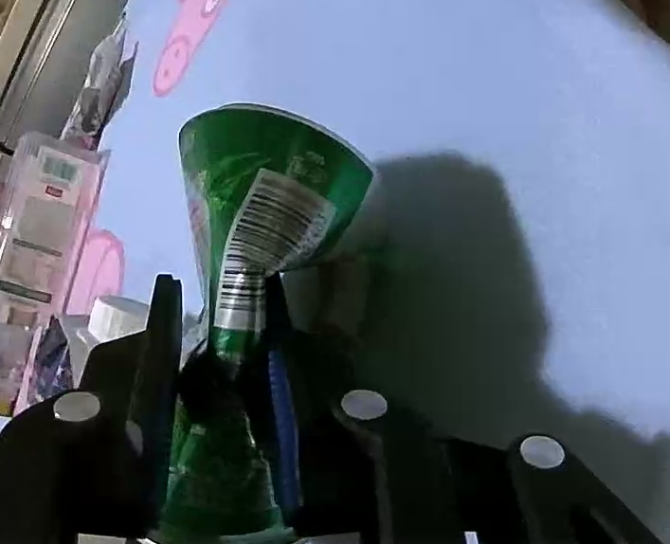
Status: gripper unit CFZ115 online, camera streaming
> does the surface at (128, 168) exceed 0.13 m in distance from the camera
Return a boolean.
True
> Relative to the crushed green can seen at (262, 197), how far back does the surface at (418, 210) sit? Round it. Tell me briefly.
I'd say 0.02 m.
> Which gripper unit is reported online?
The gripper unit reported online is CFZ115.
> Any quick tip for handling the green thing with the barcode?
Grip gently at the pinched middle
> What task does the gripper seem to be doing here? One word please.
Grasping
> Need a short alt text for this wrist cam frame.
Black gripper holding a crushed green can
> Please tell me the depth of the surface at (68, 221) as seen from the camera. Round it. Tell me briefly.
The depth is 0.39 m.
